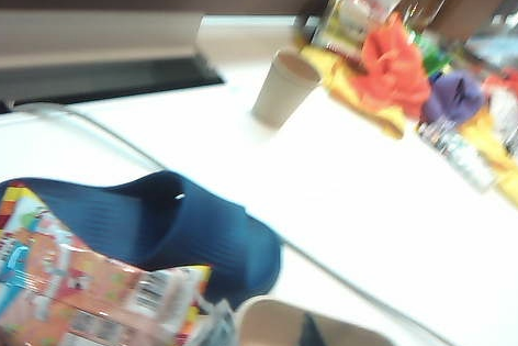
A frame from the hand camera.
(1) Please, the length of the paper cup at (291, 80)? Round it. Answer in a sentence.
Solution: The real-world length of the paper cup at (291, 80) comes to approximately 0.11 metres.
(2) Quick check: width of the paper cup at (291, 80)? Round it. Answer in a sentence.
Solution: A gripper closing on the paper cup at (291, 80) needs an opening of about 0.06 metres.
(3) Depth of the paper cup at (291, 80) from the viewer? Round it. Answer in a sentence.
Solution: The camera's distance to the paper cup at (291, 80) comes out to 0.67 metres.
